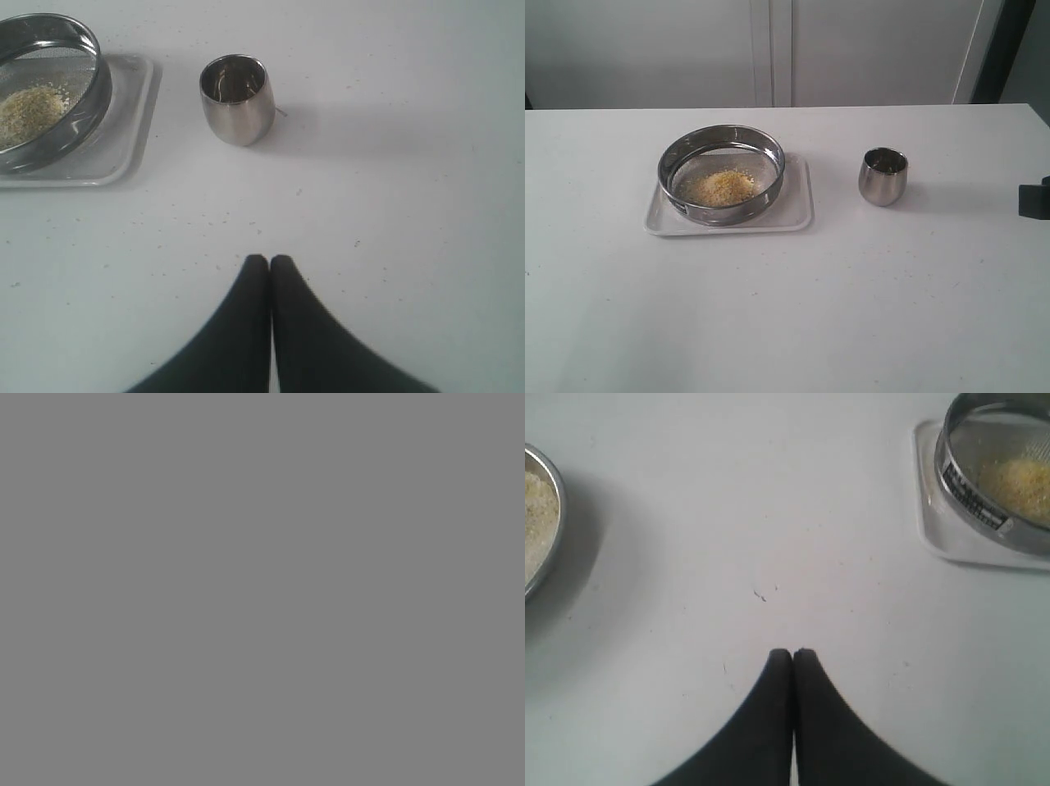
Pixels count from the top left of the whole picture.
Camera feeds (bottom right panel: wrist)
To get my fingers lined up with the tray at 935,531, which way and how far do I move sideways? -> right 146 millimetres
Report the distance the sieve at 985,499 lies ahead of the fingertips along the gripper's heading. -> 264 millimetres
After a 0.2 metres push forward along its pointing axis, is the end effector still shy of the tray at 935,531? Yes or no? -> yes
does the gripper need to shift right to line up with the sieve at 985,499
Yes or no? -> yes
